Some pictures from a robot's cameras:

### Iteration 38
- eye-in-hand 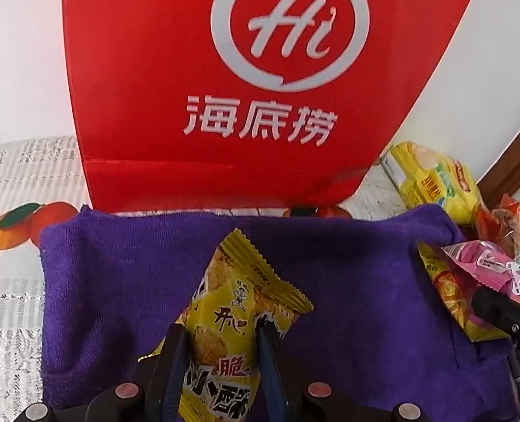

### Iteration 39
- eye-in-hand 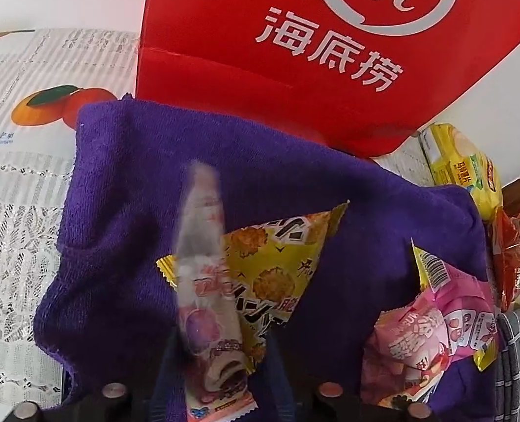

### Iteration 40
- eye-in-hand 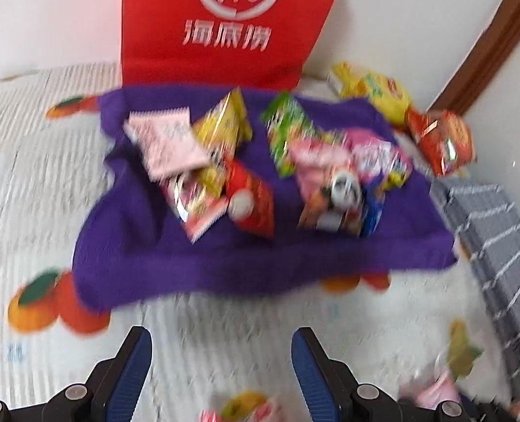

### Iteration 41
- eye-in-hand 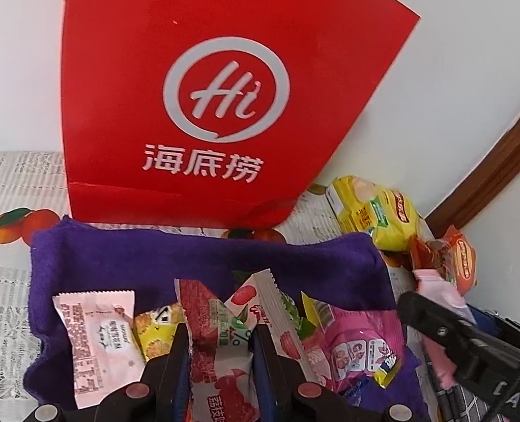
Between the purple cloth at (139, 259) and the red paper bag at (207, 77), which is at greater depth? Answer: The purple cloth.
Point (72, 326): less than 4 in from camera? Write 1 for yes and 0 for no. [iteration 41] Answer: 0
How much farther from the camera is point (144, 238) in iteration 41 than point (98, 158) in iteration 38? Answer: 2.3 in.
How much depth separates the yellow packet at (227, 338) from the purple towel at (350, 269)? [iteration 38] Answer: ~4.8 in.
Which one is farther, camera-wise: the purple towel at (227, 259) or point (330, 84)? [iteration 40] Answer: Point (330, 84).
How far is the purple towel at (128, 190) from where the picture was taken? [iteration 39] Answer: ~5.5 in.
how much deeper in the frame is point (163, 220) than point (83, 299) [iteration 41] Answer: ~4.2 in.
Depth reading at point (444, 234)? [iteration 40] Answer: ~11.2 in.
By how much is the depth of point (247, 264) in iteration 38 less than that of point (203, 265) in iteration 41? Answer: 5.5 in.
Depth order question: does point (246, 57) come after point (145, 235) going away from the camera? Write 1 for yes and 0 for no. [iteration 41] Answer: 0
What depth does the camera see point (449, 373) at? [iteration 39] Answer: ~7.8 in.
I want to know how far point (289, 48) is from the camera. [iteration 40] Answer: ~12.8 in.
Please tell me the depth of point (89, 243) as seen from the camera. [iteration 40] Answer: ~6.4 in.
